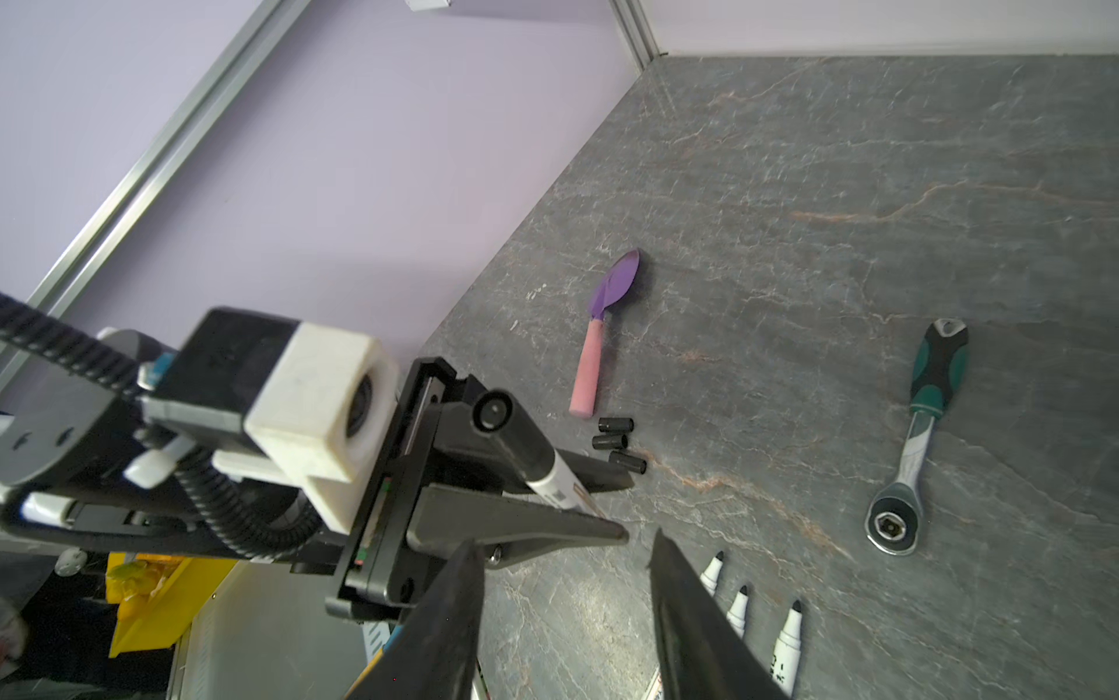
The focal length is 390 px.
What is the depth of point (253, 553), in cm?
13.3
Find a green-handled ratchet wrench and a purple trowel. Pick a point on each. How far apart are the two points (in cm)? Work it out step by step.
Green-handled ratchet wrench: pixel (895, 516), depth ≈ 22.4 cm
Purple trowel: pixel (615, 283), depth ≈ 45.6 cm
Gap across the image ≈ 20.2 cm
Depth gap = 45.6 - 22.4 = 23.2 cm
Distance = √(gap across the image² + depth gap²) = √(20.2² + 23.2²) = 30.8 cm
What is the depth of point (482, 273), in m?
0.68
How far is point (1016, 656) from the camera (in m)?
0.20
